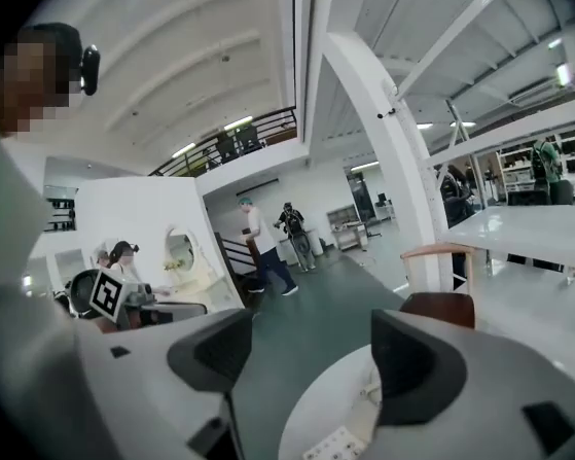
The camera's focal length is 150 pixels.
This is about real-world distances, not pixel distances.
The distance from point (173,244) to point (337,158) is 4.63m.
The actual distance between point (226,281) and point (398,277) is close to 2.51m.
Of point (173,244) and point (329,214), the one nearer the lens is point (173,244).
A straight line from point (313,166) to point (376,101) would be 3.72m long.
